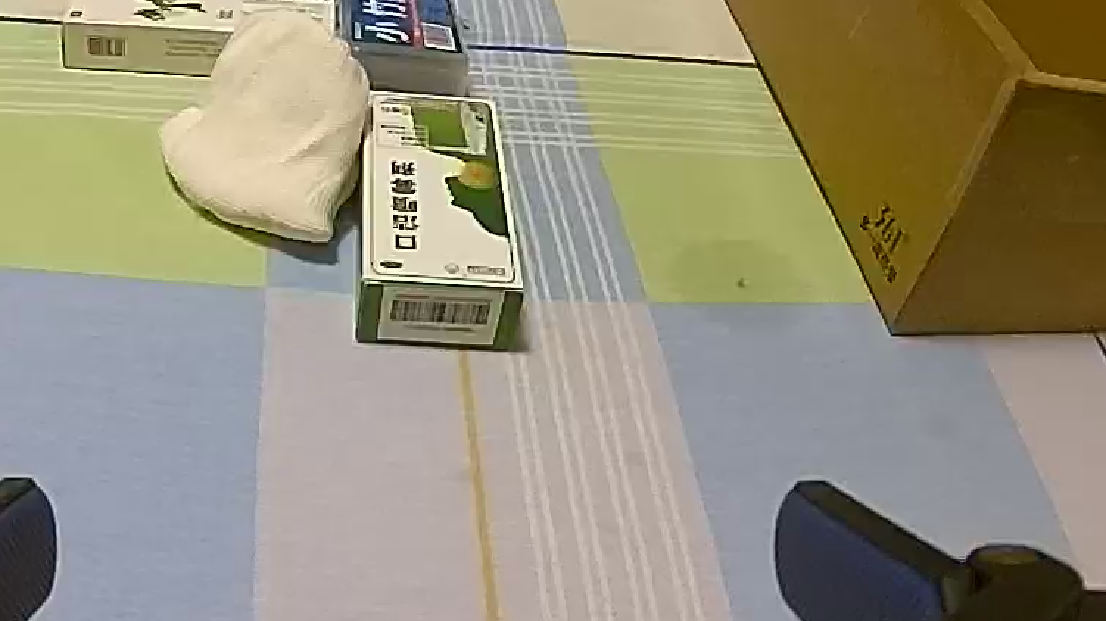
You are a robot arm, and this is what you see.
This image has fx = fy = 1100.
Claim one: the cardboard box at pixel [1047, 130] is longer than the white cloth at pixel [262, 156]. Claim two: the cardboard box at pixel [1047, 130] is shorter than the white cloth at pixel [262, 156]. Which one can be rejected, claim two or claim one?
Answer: claim two
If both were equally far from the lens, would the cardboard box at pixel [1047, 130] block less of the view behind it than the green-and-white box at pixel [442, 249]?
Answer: no
